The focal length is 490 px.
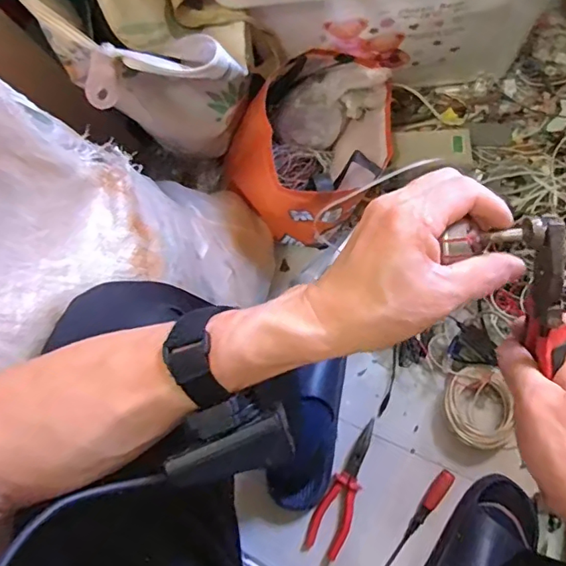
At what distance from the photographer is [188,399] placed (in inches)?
12.45

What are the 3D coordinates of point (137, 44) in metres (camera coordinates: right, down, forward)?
(-0.180, -0.306, 0.627)

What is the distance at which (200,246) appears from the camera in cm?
64.3

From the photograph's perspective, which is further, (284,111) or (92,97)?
(284,111)

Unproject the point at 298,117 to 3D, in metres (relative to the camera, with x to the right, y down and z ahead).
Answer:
(0.029, -0.278, 0.795)

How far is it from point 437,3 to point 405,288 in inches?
21.67

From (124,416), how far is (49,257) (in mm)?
194

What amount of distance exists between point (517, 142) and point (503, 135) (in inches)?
1.12

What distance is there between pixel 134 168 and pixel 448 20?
1.642 ft

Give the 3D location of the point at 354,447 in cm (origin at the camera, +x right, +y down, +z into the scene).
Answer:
(11.7, 24.2, 78.4)

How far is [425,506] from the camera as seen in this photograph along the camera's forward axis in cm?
75.0

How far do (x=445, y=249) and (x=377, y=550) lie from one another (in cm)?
62.4

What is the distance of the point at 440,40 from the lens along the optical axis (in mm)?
707

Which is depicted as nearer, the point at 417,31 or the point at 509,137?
the point at 417,31

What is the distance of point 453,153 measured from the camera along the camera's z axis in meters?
0.736

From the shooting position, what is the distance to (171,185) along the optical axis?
0.716 meters

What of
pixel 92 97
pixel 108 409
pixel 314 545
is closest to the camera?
pixel 108 409

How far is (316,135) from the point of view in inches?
32.35

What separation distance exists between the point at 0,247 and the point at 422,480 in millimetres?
634

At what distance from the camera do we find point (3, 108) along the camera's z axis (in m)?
0.357

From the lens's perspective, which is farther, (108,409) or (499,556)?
(499,556)

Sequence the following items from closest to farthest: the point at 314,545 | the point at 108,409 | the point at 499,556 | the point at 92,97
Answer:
1. the point at 108,409
2. the point at 92,97
3. the point at 499,556
4. the point at 314,545

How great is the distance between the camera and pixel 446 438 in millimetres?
761
